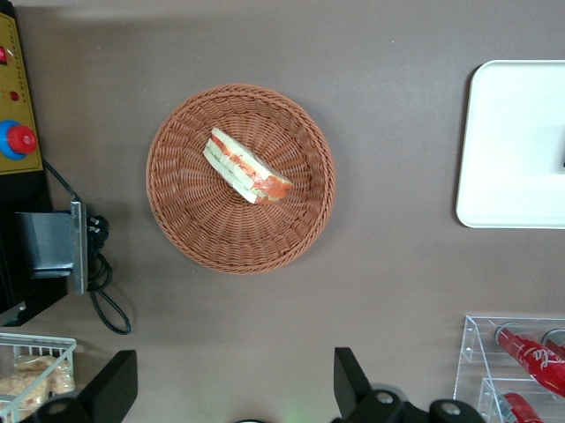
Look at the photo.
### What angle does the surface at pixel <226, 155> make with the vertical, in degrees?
49

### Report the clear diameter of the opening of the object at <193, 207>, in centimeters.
27.2

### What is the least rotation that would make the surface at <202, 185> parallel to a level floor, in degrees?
8

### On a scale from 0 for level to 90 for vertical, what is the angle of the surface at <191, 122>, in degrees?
47

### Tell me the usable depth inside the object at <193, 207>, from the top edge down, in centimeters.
4.9

